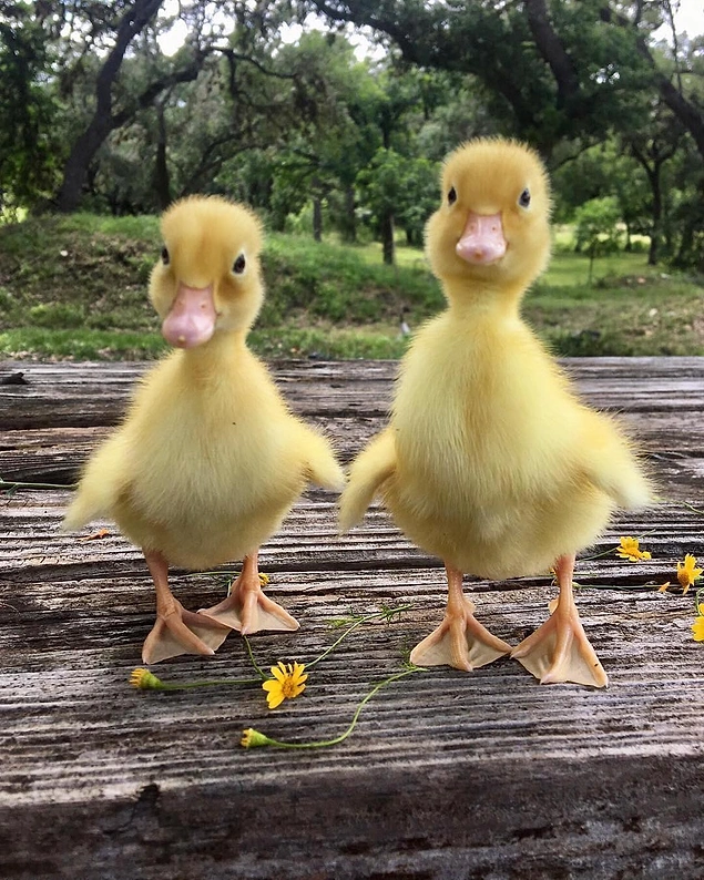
The longest visible dimension of the larger duckling at (496, 423) is 6.9 in.
